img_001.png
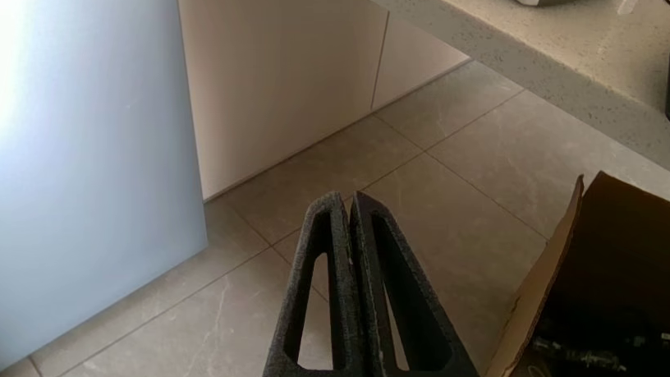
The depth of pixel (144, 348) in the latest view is 115 cm.
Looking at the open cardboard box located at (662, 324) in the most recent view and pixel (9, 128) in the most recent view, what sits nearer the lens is pixel (9, 128) in the most recent view.
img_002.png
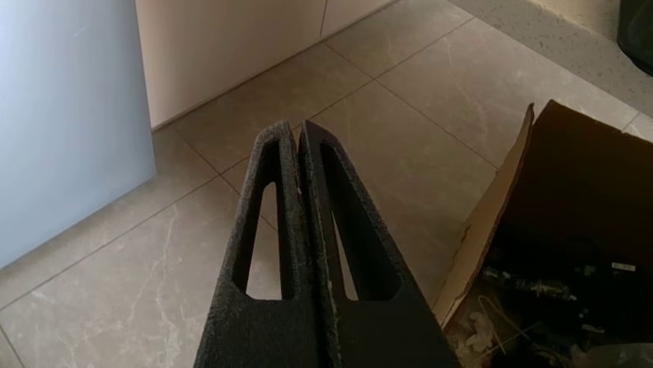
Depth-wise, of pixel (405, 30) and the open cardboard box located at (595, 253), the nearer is the open cardboard box located at (595, 253).
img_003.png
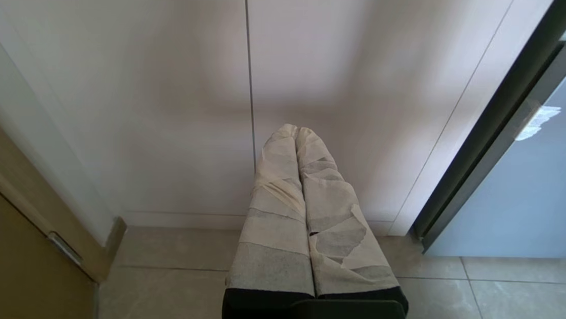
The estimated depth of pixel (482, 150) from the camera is 86 cm.
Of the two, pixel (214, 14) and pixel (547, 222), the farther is pixel (547, 222).
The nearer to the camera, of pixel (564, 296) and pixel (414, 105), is pixel (414, 105).
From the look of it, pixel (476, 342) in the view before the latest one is 121 cm from the camera.
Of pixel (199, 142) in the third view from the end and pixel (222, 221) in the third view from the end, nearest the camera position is pixel (199, 142) in the third view from the end.
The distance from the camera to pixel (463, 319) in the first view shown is 130 cm.
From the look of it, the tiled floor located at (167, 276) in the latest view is 111 cm from the camera.
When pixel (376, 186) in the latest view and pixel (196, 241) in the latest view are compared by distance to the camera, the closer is pixel (376, 186) in the latest view.
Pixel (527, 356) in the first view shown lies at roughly 122 cm from the camera.
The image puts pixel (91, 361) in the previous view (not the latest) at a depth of 105 cm.
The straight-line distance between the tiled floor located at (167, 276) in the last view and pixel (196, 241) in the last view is 15 cm.
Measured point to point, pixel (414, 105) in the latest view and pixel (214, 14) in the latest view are 48 cm apart.
